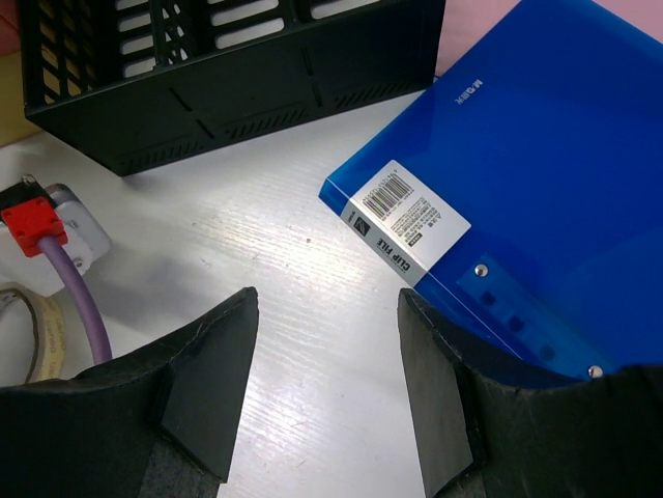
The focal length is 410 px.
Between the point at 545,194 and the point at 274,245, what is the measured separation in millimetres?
187

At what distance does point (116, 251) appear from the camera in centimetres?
30.3

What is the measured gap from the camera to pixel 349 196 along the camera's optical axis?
275mm

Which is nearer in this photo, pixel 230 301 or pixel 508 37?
pixel 230 301

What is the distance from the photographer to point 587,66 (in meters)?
0.287

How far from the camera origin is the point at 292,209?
293mm

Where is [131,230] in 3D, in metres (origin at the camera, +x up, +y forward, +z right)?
(0.012, 0.305, -0.158)

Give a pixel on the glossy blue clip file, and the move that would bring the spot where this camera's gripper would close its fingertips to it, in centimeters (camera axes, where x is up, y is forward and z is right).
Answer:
(539, 135), offset (9.5, 12.9, 14.2)

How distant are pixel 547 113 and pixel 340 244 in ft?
0.560

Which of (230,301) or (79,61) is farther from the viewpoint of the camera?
(79,61)

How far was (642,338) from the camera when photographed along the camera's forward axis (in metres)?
0.241

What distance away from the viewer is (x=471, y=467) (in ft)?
0.219

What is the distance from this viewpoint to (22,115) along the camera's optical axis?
1.006 ft

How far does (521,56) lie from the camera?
29.4cm

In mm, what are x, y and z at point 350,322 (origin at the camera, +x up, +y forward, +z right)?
(-50, 270, 7)

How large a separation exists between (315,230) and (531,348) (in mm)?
157

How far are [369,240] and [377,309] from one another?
4.7cm

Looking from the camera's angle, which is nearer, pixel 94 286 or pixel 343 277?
pixel 343 277
